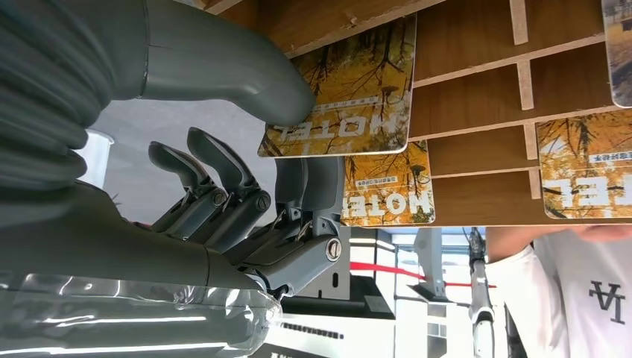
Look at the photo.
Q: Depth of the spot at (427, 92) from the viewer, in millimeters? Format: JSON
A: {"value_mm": 134}
